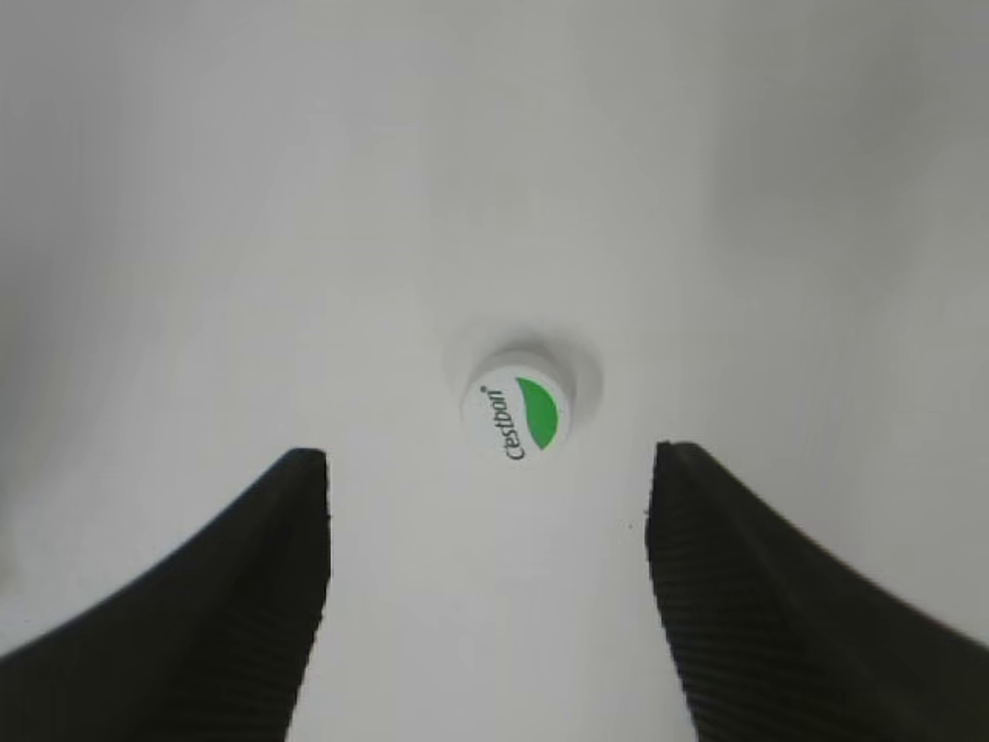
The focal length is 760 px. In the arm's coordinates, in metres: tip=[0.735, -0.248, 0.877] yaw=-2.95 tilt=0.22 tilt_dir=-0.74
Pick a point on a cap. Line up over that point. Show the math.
Cap: pixel (516, 411)
Going straight down, the gripper lands at: (526, 361)
Offset right in the picture ≈ -0.003 m
Offset up in the picture ≈ -0.014 m
Picture right, in the arm's axes = (cos(yaw), sin(yaw)) = (cos(-2.95), sin(-2.95)) = (-0.982, -0.190)
Picture up, in the arm's axes = (-sin(yaw), cos(yaw)) = (0.190, -0.982)
Move = offset right · picture right + offset up · picture up = -0.003 · (-0.982, -0.190) + (-0.014) · (0.190, -0.982) = (0.000, 0.014) m
New position = tip + move = (0.735, -0.248) + (0.000, 0.014) = (0.735, -0.234) m
Length of the move = √(0.000² + 0.014²) = 0.014 m
Lined up before moving (within 0.02 m)? 0.014 < 0.02, so yes
